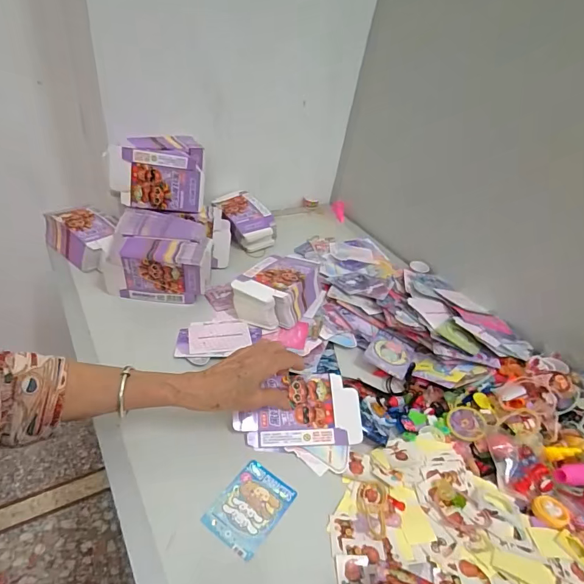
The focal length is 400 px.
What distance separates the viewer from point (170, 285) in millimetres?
594

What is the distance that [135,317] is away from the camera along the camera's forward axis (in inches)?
22.81

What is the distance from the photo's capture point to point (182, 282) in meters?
0.595

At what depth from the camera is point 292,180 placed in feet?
2.847

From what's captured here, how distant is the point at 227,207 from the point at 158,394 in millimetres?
500

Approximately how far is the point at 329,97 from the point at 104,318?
0.505 m

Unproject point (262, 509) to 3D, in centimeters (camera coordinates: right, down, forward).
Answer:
(-3.1, 22.6, 38.2)

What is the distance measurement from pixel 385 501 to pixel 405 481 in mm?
35

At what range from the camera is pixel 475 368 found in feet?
1.809

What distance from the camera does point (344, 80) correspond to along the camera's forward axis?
679mm

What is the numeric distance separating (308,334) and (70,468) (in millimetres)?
836

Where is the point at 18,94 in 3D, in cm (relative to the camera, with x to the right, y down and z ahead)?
(-54.7, -38.5, 80.2)

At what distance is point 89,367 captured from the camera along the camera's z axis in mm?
368

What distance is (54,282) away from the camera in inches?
36.39

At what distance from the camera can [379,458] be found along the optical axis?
0.448m

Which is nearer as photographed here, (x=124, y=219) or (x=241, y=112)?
(x=124, y=219)

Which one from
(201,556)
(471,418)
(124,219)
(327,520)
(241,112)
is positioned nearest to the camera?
(201,556)

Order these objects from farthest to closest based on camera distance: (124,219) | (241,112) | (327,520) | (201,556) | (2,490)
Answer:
(2,490) → (241,112) → (124,219) → (327,520) → (201,556)

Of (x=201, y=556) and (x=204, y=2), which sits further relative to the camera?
(x=204, y=2)

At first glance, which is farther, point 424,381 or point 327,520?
point 424,381

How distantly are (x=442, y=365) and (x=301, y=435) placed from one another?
0.238 metres

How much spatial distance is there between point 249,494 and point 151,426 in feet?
0.453

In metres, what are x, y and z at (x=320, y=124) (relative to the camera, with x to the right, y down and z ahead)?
(0.046, -0.288, 0.752)
